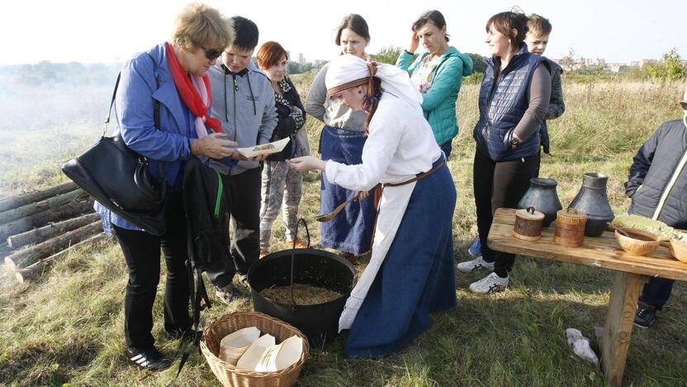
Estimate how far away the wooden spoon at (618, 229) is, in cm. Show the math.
Opposite edges: (607, 224), (631, 237)
True span parallel to the image plane ≈ 13.6 cm
Span in pixels = √((631 - 607)² + (237 - 224)²) = 27 px
Focal length ≈ 430 px
Distance from the camera = focal length · true span / span in pixels = 430 · 13.6 / 27 = 216.6 cm
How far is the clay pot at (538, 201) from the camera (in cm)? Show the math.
Opposite edges: (533, 178), (548, 226)
True span parallel to the image plane ≈ 27.3 cm
Span in pixels = √((548 - 533)² + (226 - 178)²) = 50 px
Distance from the camera = focal length · true span / span in pixels = 430 · 27.3 / 50 = 234.8 cm
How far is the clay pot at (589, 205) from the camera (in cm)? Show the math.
Opposite edges: (591, 172), (591, 236)
True span parallel to the image plane ≈ 33.2 cm
Span in pixels = 236 - 172 = 64 px
Distance from the camera = focal length · true span / span in pixels = 430 · 33.2 / 64 = 223.1 cm
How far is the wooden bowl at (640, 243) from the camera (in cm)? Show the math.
Opposite edges: (614, 234), (660, 244)
True span parallel to the image plane ≈ 21.7 cm
Span in pixels = √((660 - 614)² + (244 - 234)²) = 47 px
Distance from the camera = focal length · true span / span in pixels = 430 · 21.7 / 47 = 198.5 cm
